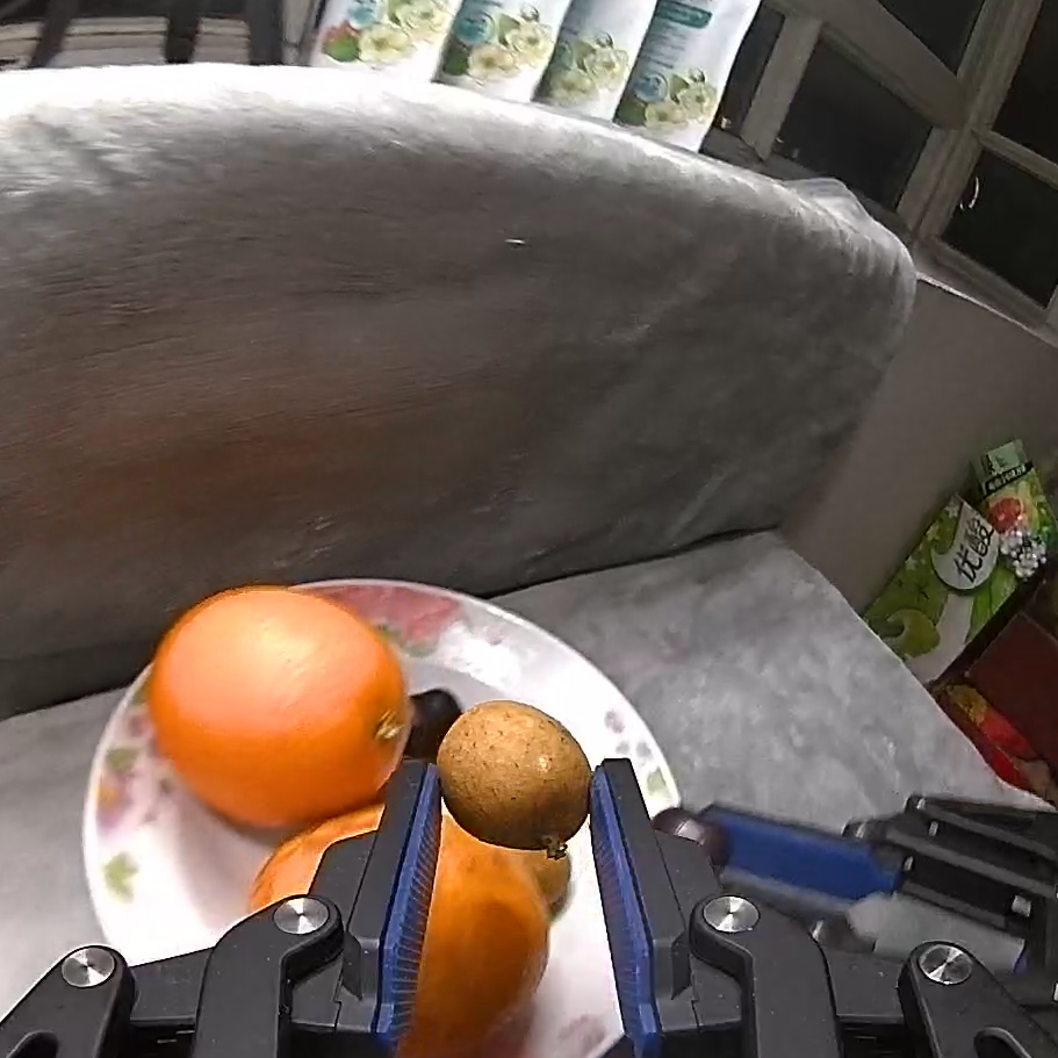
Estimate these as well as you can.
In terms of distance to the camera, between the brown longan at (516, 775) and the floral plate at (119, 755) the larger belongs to the floral plate.
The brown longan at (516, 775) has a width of 2.5 centimeters.
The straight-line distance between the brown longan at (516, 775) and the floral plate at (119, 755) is 13.4 centimeters.
